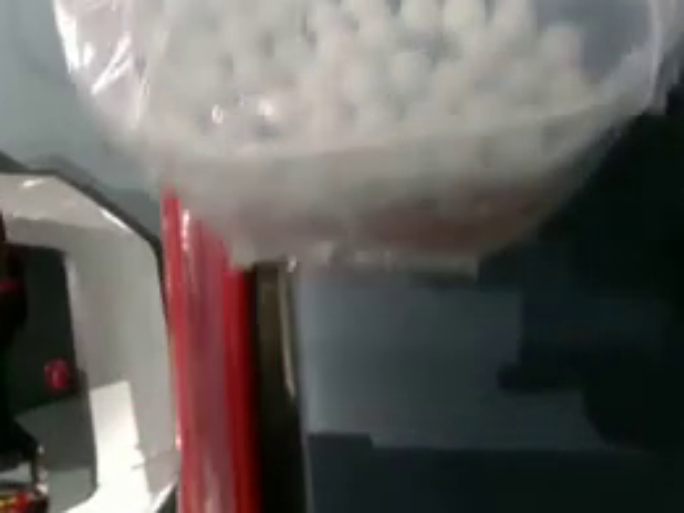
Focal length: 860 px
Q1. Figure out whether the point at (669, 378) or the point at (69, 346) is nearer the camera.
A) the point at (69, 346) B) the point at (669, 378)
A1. B)

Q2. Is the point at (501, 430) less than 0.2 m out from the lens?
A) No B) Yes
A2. B)

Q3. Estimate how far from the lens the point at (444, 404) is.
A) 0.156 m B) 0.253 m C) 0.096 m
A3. A)

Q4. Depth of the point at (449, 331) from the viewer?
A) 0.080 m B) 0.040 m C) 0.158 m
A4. C)

